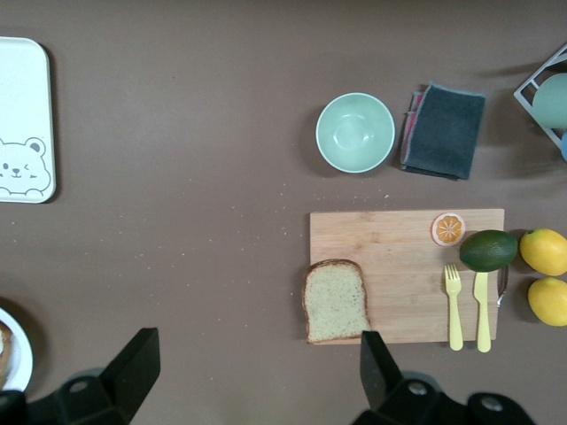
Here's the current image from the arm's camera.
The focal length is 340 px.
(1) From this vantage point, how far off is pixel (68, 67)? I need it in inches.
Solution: about 22.2 in
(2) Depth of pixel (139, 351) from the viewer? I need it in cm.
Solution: about 12.8 cm
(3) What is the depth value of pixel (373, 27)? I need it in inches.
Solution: about 21.6 in
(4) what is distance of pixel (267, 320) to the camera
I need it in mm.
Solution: about 619 mm
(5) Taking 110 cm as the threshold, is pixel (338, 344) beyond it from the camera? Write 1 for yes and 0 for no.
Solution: 0
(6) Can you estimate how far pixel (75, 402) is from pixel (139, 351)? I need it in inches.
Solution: about 1.2 in
